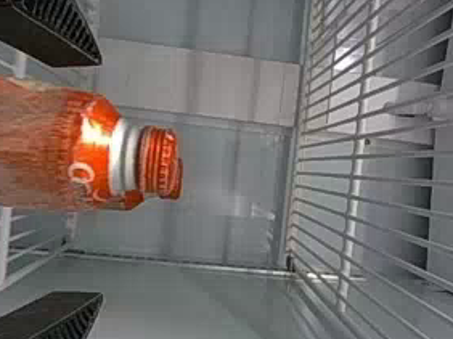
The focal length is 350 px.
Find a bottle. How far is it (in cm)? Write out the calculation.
Location: (44, 150)
Edge pixels: (54, 208), (64, 89)
Size in pixels = √((64 - 54)² + (208 - 89)²) = 119 px
True size ≈ 6.1 cm
Distance = focal length · true size / size in pixels = 350 · 6.1 / 119 = 17.9 cm
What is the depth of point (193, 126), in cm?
46.5
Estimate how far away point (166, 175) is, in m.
0.191
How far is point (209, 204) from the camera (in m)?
0.471
